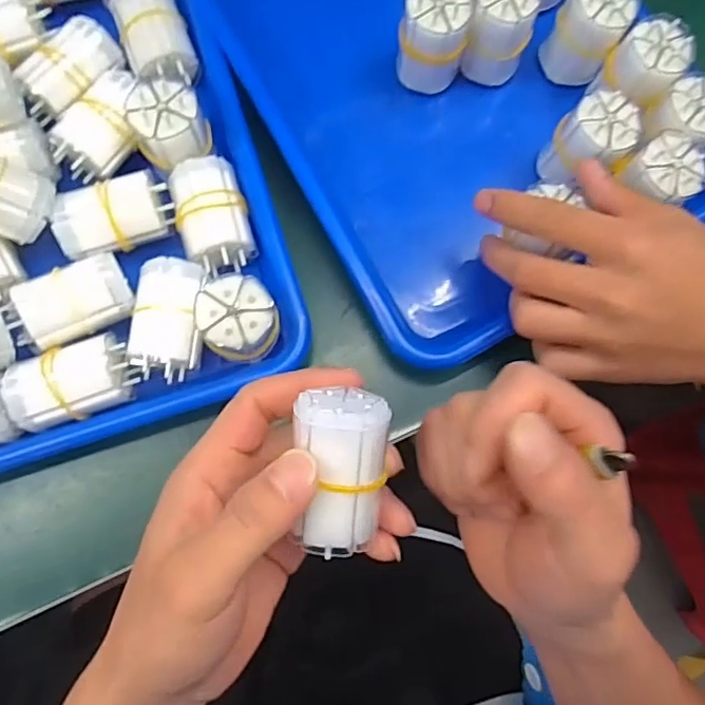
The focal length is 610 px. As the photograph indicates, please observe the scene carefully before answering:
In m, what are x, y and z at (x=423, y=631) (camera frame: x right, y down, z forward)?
(0.055, 0.214, 0.468)

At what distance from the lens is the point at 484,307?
0.359 metres

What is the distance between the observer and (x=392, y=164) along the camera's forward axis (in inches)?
15.17

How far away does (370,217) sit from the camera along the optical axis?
1.225 feet

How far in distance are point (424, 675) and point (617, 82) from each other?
16.86 inches

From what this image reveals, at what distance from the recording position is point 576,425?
22.8 cm

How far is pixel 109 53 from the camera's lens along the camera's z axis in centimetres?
36.3

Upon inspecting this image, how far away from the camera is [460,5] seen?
336 mm

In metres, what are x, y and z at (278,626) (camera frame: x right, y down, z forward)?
(-0.058, 0.211, 0.472)

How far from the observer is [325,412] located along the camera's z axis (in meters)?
0.230

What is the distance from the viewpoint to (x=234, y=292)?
305 mm

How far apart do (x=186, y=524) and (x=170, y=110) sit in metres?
0.217

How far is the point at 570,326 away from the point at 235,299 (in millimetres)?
169

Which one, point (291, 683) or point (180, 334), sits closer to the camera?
point (180, 334)

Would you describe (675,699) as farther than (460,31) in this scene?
No

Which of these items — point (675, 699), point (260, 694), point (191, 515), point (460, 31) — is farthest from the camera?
point (260, 694)

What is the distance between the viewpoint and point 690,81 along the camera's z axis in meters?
0.332

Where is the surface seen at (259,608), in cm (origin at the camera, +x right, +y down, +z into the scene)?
(-4.3, 11.7, 27.9)

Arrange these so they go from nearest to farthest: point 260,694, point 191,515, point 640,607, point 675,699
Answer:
point 191,515 < point 675,699 < point 260,694 < point 640,607

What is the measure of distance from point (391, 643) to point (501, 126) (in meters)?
0.387

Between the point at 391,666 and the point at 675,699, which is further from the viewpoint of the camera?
the point at 391,666

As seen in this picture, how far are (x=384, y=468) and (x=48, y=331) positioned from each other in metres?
0.191

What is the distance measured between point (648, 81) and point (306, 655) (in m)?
0.455
